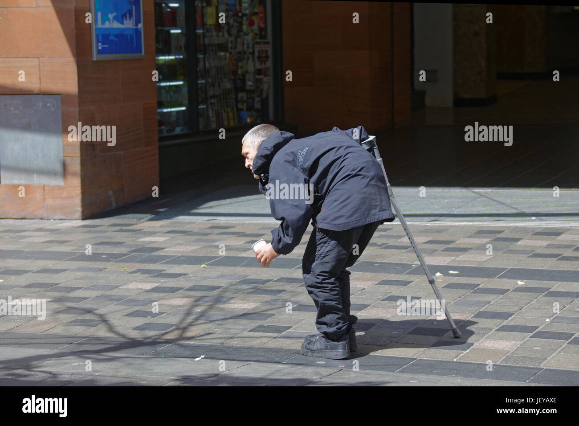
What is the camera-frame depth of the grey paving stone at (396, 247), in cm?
836.7
